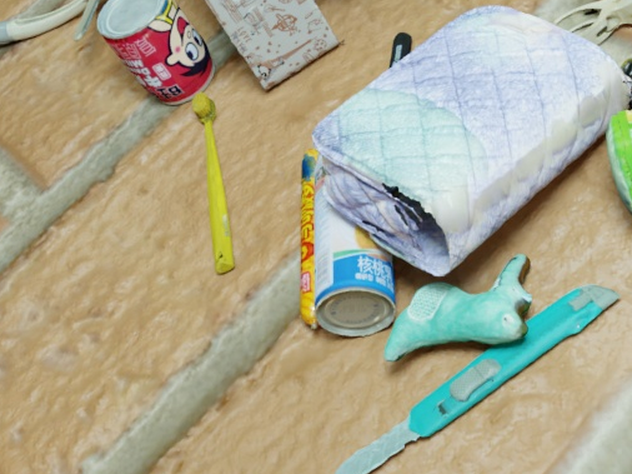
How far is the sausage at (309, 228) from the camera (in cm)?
82.0
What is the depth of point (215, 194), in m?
0.898
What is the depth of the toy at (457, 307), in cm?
72.0
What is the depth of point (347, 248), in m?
0.759
